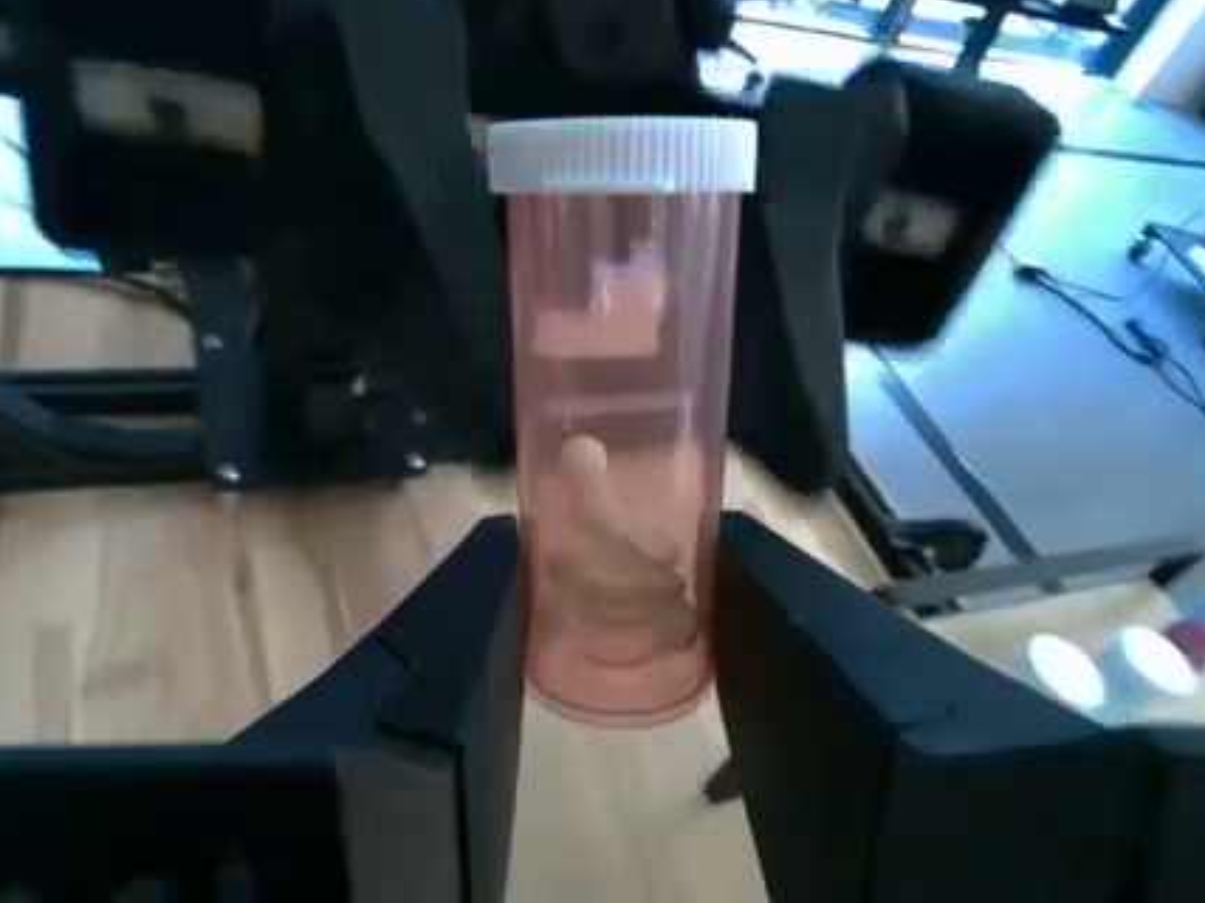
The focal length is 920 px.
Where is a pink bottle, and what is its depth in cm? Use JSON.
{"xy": [625, 184], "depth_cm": 8.3}
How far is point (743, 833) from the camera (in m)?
0.46
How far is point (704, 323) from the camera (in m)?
0.09
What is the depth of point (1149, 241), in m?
3.33
